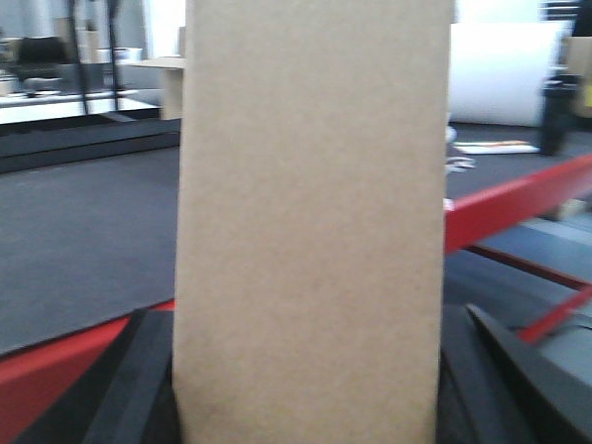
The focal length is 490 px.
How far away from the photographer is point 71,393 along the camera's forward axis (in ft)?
0.266

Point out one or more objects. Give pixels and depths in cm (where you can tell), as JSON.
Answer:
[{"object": "conveyor", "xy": [71, 232], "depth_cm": 86.4}, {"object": "red frame rail", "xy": [517, 207]}, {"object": "cardboard box", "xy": [314, 211], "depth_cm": 9.4}]

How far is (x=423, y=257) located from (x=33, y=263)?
2.567 feet

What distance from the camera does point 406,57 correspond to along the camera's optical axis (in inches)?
3.50

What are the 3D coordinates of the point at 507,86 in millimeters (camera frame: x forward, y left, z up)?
(1826, -797, 512)

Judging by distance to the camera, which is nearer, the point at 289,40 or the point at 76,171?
the point at 289,40

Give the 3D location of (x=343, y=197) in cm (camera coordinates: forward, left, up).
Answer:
(9.4, -0.9, 0.5)

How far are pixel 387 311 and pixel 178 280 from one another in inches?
1.57

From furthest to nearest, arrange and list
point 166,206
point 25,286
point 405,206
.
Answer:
point 166,206 → point 25,286 → point 405,206

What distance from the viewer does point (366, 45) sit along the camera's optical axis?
89mm

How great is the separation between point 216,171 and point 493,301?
2.315 meters

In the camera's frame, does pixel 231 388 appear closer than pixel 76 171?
Yes

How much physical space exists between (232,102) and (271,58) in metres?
0.011

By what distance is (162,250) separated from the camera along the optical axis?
34.43 inches

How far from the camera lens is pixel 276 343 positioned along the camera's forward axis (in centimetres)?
9.5

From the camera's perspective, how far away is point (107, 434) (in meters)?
0.071

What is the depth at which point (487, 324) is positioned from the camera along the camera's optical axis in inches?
4.11

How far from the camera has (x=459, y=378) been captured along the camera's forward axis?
0.280 feet
